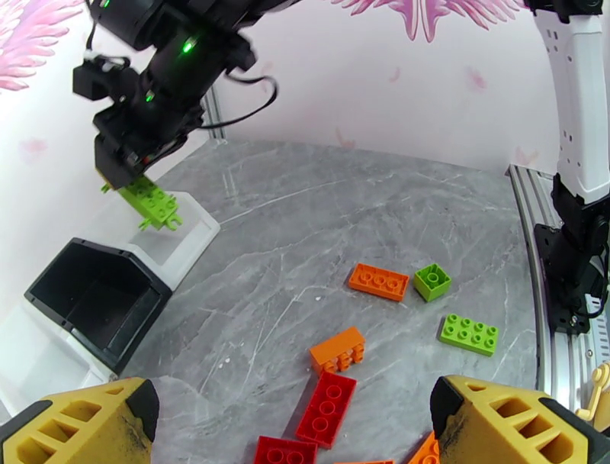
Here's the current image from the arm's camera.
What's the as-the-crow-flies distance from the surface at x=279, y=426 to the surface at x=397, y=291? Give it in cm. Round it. I get 19 cm.
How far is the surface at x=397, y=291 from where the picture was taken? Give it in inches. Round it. Around 13 in.
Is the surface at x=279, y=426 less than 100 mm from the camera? No
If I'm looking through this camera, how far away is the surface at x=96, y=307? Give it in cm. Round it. Roughly 37 cm from the viewpoint.
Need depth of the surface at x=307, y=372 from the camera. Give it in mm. 287 mm, roughly.
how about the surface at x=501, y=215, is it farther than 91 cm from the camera No
